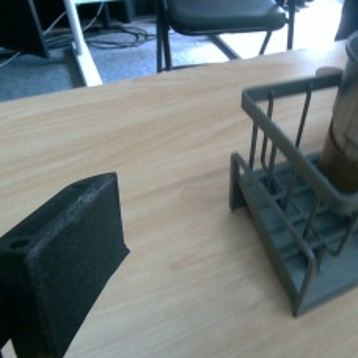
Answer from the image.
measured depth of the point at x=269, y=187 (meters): 0.222
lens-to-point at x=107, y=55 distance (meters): 1.773
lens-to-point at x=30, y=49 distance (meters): 1.517
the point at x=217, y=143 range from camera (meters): 0.317
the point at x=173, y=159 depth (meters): 0.304
